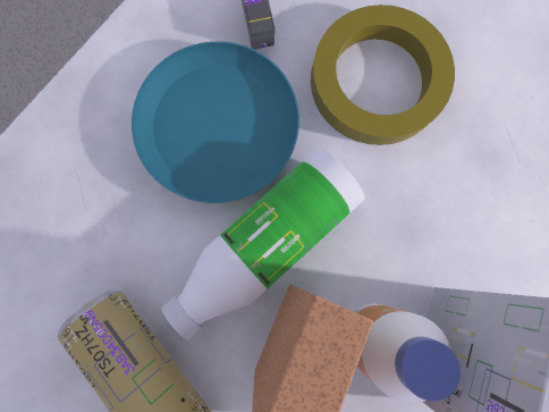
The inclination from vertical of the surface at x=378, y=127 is 90 degrees.
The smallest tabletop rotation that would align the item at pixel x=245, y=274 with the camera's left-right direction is 42 degrees.
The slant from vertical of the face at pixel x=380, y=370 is 27 degrees.
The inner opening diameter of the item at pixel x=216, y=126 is 5 inches.
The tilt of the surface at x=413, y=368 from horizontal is 0 degrees.
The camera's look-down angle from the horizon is 82 degrees.
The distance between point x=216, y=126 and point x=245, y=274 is 5 inches.
